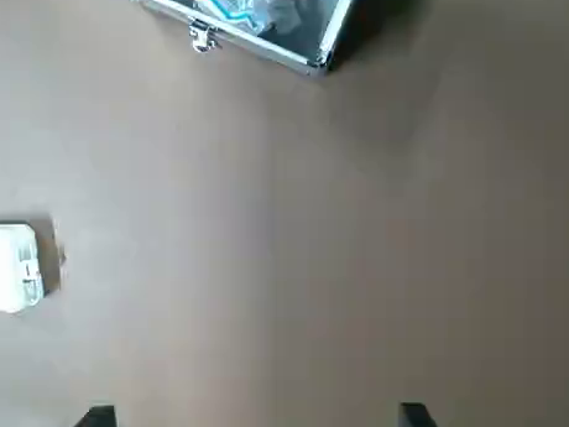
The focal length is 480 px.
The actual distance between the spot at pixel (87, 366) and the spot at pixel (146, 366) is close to 0.088 meters.
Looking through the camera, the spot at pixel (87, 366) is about 0.670 meters away.
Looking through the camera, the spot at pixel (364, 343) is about 0.628 meters away.
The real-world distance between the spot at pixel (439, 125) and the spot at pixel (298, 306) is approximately 0.285 meters.
